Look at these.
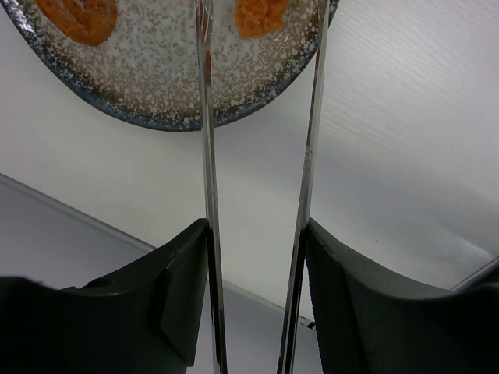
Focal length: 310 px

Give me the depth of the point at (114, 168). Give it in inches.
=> 13.5 inches
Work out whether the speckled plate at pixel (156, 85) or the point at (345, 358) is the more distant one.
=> The speckled plate at pixel (156, 85)
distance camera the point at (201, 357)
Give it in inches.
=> 15.4 inches
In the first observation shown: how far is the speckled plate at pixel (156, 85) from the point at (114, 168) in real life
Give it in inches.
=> 4.7 inches
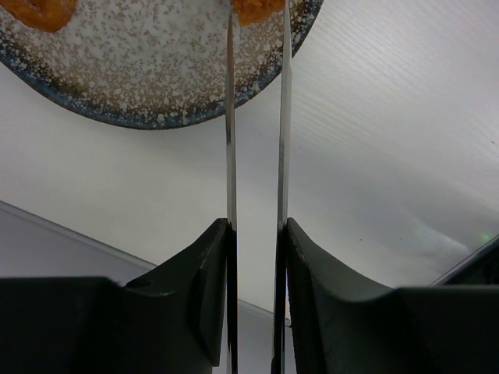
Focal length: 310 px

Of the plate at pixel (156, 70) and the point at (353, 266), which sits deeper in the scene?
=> The point at (353, 266)
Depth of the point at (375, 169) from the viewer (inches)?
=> 11.4 inches
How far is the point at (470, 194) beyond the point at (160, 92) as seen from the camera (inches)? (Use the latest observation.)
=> 1.7 inches
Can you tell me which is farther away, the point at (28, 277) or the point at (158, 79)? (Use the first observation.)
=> The point at (28, 277)
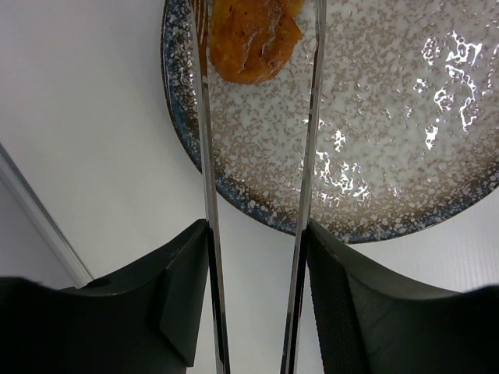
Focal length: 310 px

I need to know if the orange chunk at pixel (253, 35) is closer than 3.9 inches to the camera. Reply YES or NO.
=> NO
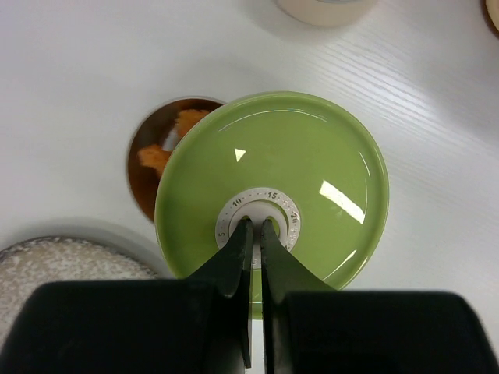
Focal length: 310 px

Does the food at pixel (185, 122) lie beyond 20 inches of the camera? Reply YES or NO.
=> NO
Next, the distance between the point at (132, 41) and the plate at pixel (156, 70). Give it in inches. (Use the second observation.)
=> 1.0 inches
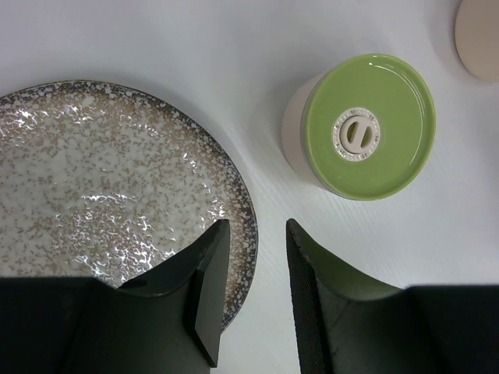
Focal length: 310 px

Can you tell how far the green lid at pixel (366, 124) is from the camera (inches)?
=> 9.5 inches
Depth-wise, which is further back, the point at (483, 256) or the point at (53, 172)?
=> The point at (483, 256)
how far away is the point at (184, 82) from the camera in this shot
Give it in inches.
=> 10.6 inches
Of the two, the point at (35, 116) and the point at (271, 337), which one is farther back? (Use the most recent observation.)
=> The point at (271, 337)
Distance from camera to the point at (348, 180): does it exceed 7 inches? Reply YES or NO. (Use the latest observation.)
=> YES
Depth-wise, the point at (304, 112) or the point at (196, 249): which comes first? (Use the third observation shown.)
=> The point at (196, 249)
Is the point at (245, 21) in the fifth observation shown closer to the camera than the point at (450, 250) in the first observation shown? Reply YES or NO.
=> YES
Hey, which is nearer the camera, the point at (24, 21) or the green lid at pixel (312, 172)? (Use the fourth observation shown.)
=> The green lid at pixel (312, 172)
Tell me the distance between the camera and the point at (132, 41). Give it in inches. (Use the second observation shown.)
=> 9.2 inches
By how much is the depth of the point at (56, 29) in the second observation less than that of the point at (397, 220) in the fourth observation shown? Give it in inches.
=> 2.7 inches
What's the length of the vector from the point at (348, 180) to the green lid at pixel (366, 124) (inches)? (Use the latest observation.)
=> 1.8 inches
